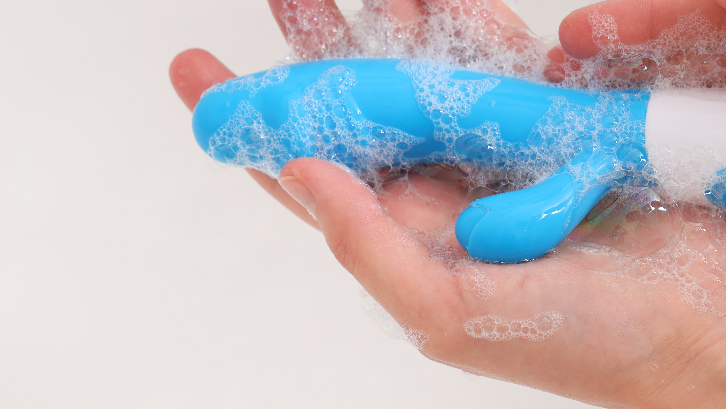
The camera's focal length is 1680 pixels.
Measured from the camera, the closer of the blue silicone shaft at <440, 134> and the point at <238, 250> is the blue silicone shaft at <440, 134>.
The point at <460, 145> has a depth from the camera of 428 millimetres.
The distance between the lens and the point at <336, 126> is 427 millimetres.
